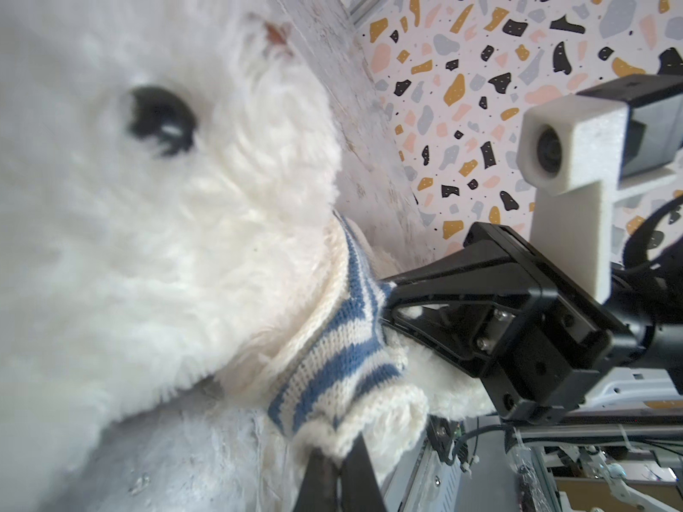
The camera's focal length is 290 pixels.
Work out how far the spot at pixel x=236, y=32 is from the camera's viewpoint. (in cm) Roughly 6cm.
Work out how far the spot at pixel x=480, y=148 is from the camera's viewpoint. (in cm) Roughly 68cm.
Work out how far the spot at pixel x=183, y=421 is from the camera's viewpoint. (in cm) Roughly 14cm.
